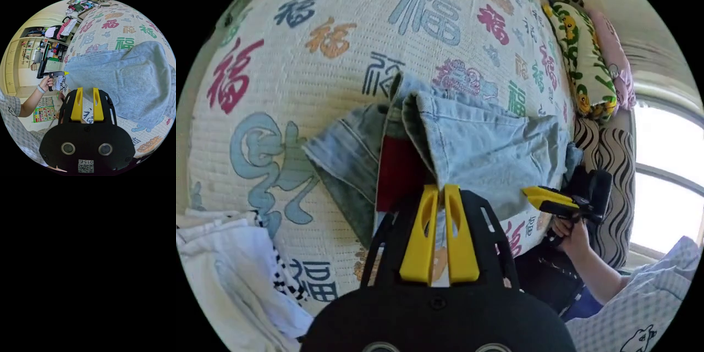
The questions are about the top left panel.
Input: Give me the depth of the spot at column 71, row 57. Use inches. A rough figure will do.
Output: 22 in or so.
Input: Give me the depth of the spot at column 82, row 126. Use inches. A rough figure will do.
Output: 2 in or so.
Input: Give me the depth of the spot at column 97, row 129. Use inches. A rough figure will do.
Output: 2 in or so.
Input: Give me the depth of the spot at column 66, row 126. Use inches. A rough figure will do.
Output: 2 in or so.
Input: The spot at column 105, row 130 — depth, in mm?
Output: 43 mm from the camera.
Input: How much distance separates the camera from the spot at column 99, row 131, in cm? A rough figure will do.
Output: Depth: 4 cm.
